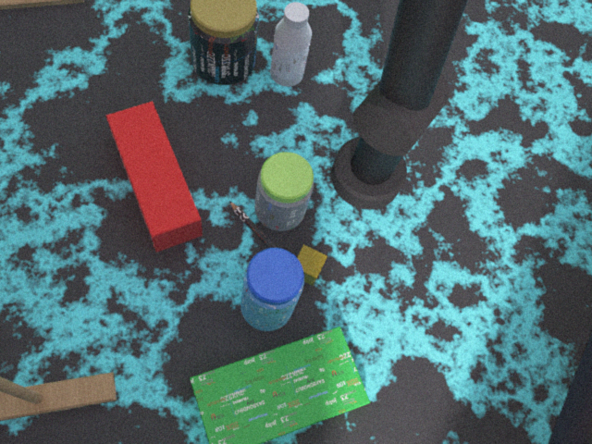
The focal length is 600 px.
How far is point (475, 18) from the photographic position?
2.988 feet

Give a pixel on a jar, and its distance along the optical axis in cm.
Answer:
(271, 289), 58.1 cm

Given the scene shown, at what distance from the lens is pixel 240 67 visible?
78.2cm

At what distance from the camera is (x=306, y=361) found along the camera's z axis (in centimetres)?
66.2

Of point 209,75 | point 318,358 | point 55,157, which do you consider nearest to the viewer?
point 318,358

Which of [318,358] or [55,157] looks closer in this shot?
[318,358]

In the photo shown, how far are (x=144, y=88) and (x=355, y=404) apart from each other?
488 millimetres

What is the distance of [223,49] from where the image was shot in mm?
738

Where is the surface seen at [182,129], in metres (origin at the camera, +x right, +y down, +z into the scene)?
(-0.150, -0.121, 0.780)

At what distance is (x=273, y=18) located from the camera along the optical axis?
2.846 feet

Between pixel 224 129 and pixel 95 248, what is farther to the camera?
pixel 224 129

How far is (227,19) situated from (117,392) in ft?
1.484

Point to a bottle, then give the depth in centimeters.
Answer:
(290, 45), 74.7 centimeters

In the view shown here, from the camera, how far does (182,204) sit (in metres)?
0.682

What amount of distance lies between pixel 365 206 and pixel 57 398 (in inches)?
16.53

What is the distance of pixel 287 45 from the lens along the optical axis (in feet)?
2.454

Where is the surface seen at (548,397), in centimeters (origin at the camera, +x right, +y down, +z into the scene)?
(29.0, 20.2, 70.0)

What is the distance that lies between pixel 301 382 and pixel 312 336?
2.08 inches

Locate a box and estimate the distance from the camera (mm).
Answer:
[279,390], 646 mm

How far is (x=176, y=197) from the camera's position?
684 millimetres
